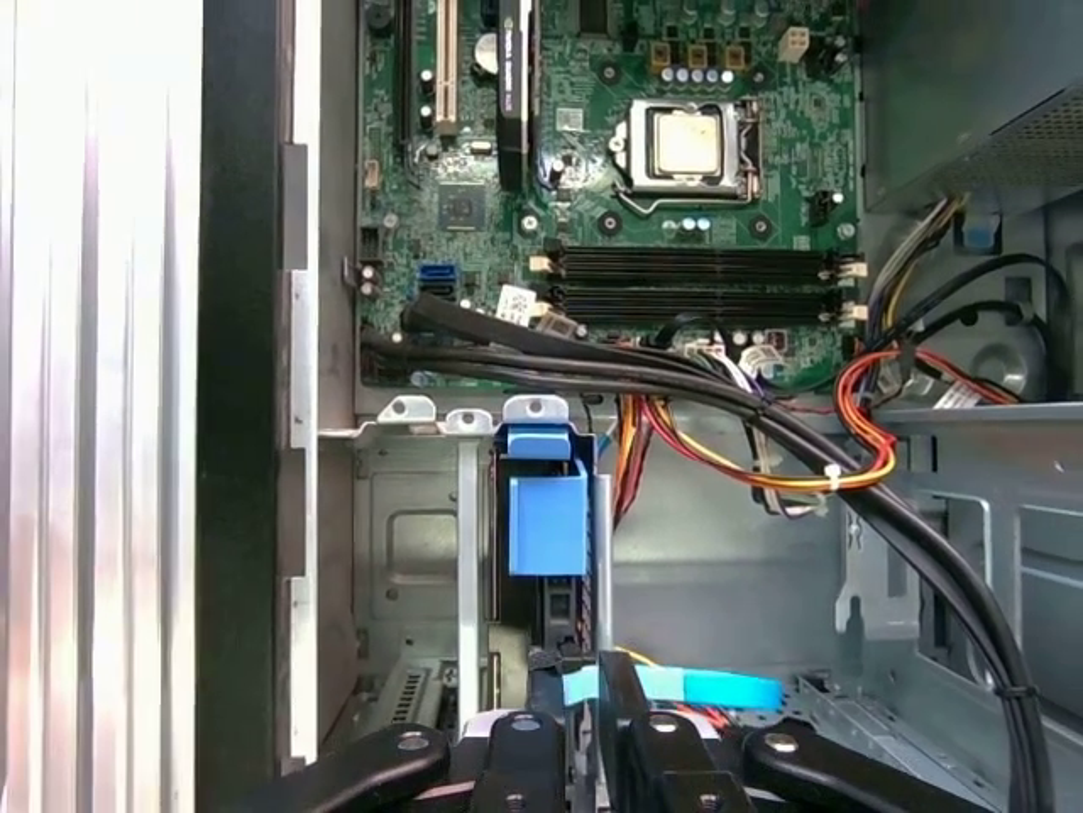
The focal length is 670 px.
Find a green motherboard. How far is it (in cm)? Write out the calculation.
Pixel: (434, 202)
Edge pixels: (359, 166), (857, 166)
Size in pixels = 857 − 359 = 498 px
Physical size ≈ 24.6 cm
Distance = focal length × physical size ÷ size in pixels = 670 × 24.6 ÷ 498 = 33.1 cm
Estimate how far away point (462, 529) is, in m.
0.181
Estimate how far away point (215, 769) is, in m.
0.156
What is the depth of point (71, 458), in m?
0.322
